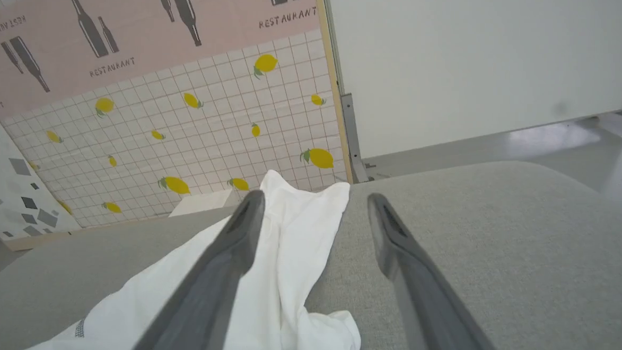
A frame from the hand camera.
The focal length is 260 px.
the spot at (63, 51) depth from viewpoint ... 79.4 cm.
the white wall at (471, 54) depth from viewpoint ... 93.9 cm.
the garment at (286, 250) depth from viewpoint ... 30.5 cm.
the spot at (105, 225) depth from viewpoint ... 115.5 cm.
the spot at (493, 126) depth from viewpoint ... 106.8 cm.
